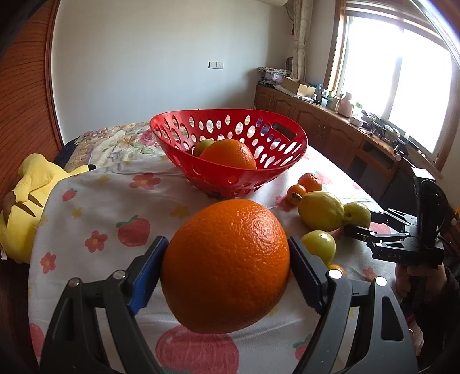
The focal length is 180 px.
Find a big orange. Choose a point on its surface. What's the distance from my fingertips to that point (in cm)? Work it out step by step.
Where the fingertips would meet: pixel (228, 236), depth: about 13.1 cm
Big orange: pixel (229, 152), depth: about 23.5 cm
Ahead = object depth - fingertip depth = 23.5 - 13.1 = 10.4 cm
Right of the fingertips: about 0.1 cm
Down from the fingertips: about -8.6 cm
Straight-line distance = sqrt(ahead^2 + right^2 + down^2) = sqrt(10.4^2 + 0.1^2 + (-8.6)^2) = 13.5 cm
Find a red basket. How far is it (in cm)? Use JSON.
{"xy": [178, 130], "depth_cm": 30.4}
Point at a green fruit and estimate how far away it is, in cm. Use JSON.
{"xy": [318, 242], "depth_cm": 17.3}
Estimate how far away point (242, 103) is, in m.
2.127
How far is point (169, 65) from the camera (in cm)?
146.9
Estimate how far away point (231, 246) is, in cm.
7.9
